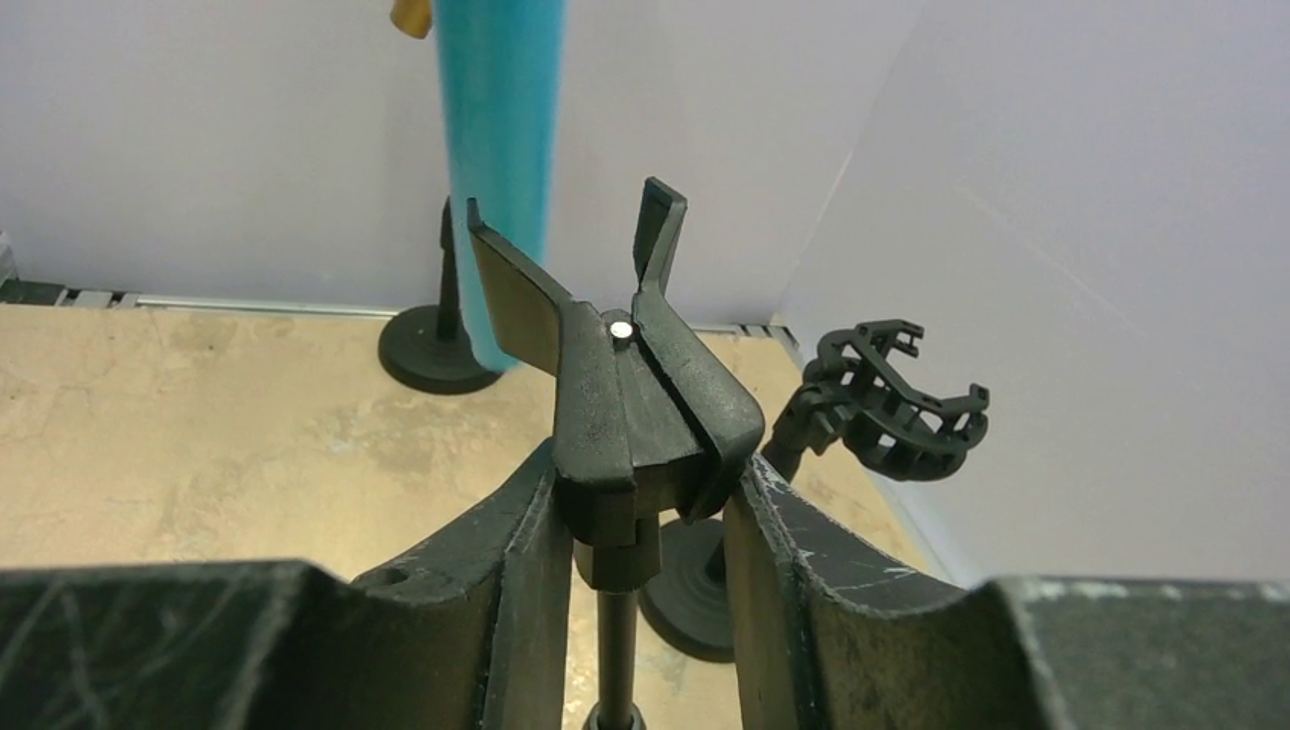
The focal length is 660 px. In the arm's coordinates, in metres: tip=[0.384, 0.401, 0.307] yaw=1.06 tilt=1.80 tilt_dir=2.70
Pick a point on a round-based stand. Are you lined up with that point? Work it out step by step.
Round-based stand: at (683, 593)
Where the gripper would land if it went straight down: (648, 490)
Gap right in the image ~ 0.096 m
Gap up in the image ~ 0.183 m (measured in the arm's xy plane; from this camera angle, the point appears below the landing spot)
Image right, in the arm's axes = (cos(yaw), sin(yaw)) = (cos(1.06), sin(1.06)) = (0.489, 0.872)
Image up, in the arm's axes = (-sin(yaw), cos(yaw)) = (-0.872, 0.489)
Move = gap right * image right + gap up * image up = 0.096 * (0.489, 0.872) + 0.183 * (-0.872, 0.489) = (-0.113, 0.173) m
New position = tip + move = (0.384, 0.401) + (-0.113, 0.173) = (0.271, 0.574) m
Distance to move = sqrt((-0.113)**2 + 0.173**2) = 0.207 m
Lined up (within 0.02 m)? 0.207 >= 0.02, so no
